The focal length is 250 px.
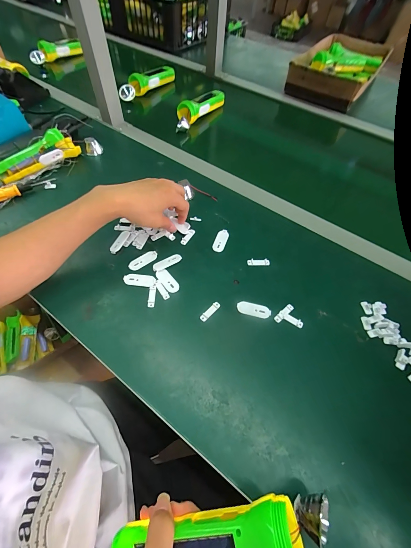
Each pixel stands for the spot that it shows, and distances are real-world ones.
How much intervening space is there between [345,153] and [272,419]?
82.5 cm

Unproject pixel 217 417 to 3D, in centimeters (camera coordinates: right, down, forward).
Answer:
(1.5, 17.3, 30.3)

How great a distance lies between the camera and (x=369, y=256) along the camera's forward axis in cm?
44.2

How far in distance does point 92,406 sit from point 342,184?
2.734 ft

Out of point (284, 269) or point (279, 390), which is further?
point (284, 269)

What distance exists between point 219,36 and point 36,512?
3.711 feet

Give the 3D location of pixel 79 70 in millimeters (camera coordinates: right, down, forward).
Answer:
(-477, -771, 947)

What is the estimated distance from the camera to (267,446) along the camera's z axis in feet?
0.952

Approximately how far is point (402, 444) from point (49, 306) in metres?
0.495

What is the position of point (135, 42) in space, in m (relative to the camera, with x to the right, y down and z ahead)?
(-0.308, -1.013, 1.095)

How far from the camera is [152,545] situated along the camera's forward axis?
0.200 metres

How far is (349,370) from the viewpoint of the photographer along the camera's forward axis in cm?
34.5

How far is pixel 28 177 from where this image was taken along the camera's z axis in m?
0.513

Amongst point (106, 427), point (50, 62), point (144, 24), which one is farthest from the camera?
point (144, 24)

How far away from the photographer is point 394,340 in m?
0.357

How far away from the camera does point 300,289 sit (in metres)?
0.399

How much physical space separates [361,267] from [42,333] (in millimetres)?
902

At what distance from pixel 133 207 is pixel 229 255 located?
174 millimetres

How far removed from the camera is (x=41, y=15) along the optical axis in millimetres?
1271

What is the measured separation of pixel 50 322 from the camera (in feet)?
2.667

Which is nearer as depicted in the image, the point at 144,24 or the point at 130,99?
the point at 130,99

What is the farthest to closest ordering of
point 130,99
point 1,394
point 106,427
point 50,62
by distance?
point 50,62
point 130,99
point 106,427
point 1,394

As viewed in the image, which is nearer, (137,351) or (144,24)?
(137,351)
